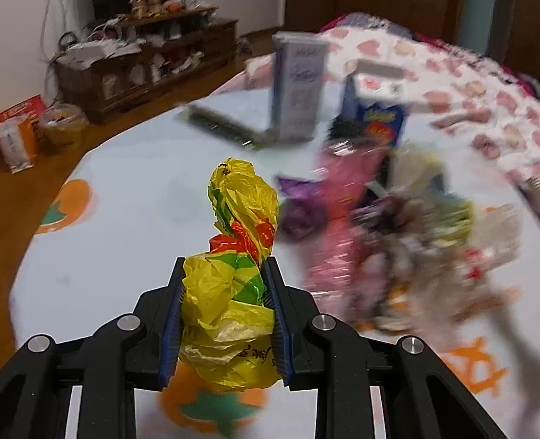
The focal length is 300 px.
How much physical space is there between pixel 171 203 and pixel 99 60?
150.1 cm

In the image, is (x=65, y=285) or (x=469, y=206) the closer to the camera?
(x=65, y=285)

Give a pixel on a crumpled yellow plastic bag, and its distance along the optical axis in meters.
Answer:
(234,287), 0.104 meters

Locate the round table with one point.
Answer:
[126,184]

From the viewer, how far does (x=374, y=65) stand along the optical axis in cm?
32.2

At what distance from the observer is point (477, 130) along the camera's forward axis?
70.5cm

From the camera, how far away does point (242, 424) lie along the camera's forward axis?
0.147 metres

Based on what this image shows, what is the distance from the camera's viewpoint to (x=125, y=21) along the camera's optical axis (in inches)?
52.75

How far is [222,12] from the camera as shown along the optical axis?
2498mm

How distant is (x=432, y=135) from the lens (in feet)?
1.336

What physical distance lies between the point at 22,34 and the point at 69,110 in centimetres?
62.8

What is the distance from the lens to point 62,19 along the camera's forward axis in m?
1.222

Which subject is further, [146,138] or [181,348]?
[146,138]

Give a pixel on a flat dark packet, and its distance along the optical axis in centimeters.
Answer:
[224, 125], 35.3 centimeters

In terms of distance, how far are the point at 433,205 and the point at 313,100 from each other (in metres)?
0.198

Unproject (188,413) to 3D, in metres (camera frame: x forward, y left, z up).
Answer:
(0.146, 0.042, -0.115)

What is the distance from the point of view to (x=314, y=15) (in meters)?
3.281

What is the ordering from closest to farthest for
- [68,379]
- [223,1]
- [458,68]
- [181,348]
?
[68,379] < [181,348] < [458,68] < [223,1]

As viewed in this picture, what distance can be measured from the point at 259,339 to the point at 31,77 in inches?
79.45

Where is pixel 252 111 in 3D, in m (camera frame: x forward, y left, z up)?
(0.405, 0.022, 0.151)

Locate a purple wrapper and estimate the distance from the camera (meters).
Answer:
(298, 208), 0.241 meters
